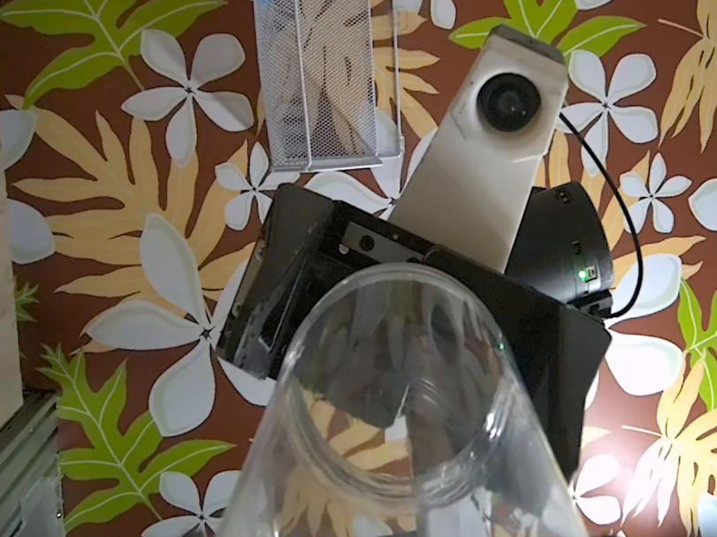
(1) From where this photo was taken, how far away is the surface at (615,84)?
1) 118.6 cm 2) 197.9 cm 3) 71.1 cm
Solution: 3)
(2) From where this photo was taken, how far away is the surface at (588,108)?
1) 71.5 cm 2) 36.4 cm 3) 140.4 cm
Solution: 1)
(3) From where this photo was taken, how far away is the surface at (312,171)?
1) 129.1 cm 2) 39.4 cm 3) 71.3 cm 4) 233.7 cm
Solution: 3)
(4) From where this photo was taken, how far away is the surface at (261,109)?
1) 69.8 cm 2) 28.1 cm 3) 44.3 cm 4) 17.8 cm
Solution: 1)
(5) From where this photo was taken, how far away is the surface at (453,1)?
1) 68.0 cm 2) 140.3 cm 3) 596.9 cm 4) 289.4 cm
Solution: 1)
